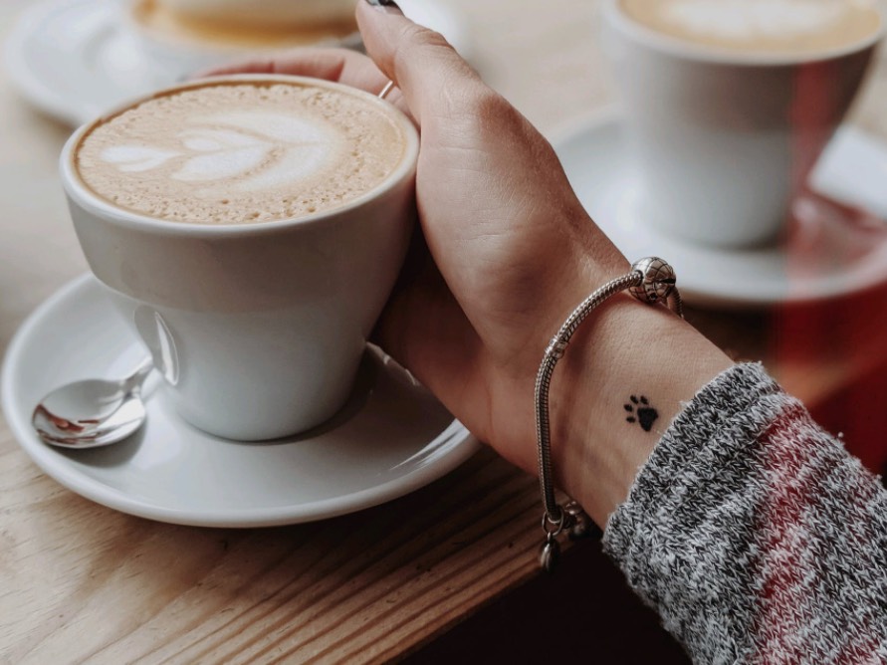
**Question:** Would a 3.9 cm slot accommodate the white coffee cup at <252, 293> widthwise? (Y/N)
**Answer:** N.

